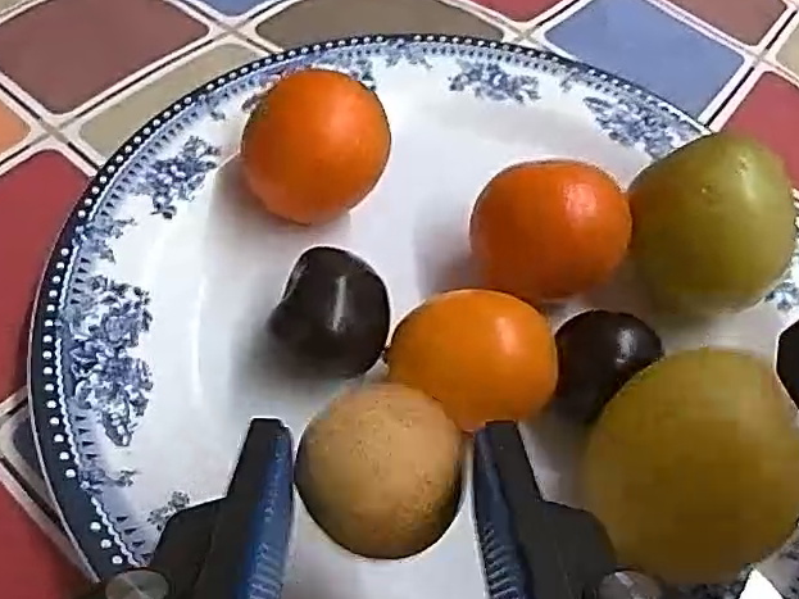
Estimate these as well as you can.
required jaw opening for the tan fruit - 1.0 in.
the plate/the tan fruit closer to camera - The tan fruit.
